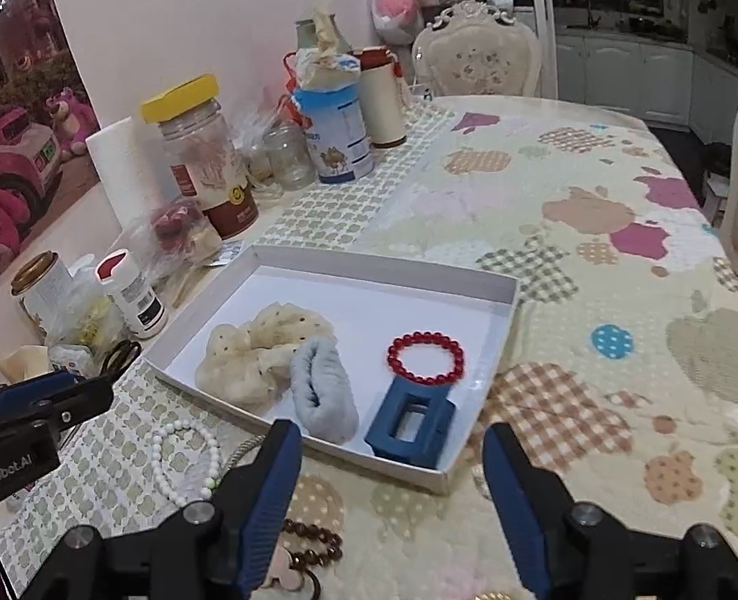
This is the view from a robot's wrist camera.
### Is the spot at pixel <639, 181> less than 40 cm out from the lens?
no

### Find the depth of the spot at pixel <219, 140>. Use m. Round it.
0.58 m

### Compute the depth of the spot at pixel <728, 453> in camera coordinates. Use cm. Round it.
22 cm

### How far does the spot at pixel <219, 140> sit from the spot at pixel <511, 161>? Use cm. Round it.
46 cm

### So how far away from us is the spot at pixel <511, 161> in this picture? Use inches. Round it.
26 in

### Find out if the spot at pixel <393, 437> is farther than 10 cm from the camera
yes

